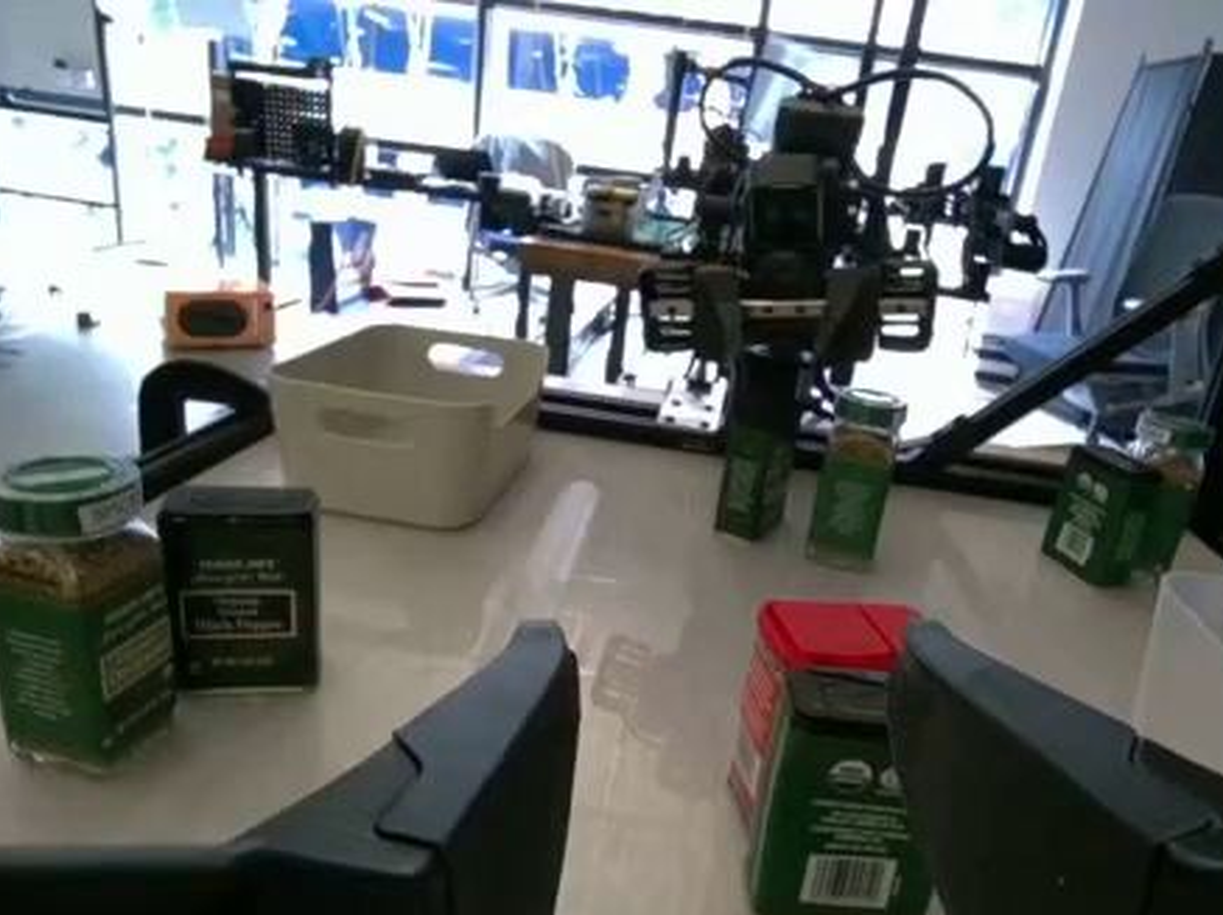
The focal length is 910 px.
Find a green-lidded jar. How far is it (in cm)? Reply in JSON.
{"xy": [68, 561], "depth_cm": 33.2}
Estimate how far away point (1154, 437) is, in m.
0.694
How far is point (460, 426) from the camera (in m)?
0.610
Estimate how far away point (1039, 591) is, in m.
0.672
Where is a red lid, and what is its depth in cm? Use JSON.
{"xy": [821, 633], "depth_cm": 32.3}
